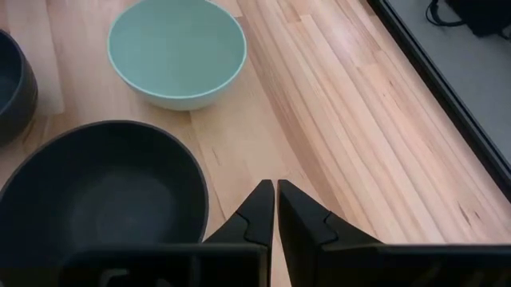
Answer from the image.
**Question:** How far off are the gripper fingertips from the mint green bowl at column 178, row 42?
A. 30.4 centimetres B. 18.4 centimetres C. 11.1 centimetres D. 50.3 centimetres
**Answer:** A. 30.4 centimetres

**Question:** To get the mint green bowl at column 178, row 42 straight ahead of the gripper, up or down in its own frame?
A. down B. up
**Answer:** B. up

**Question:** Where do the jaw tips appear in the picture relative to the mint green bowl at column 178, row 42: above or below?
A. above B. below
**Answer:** B. below

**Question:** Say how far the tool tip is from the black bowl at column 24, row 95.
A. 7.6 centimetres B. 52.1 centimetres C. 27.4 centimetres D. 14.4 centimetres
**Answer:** C. 27.4 centimetres

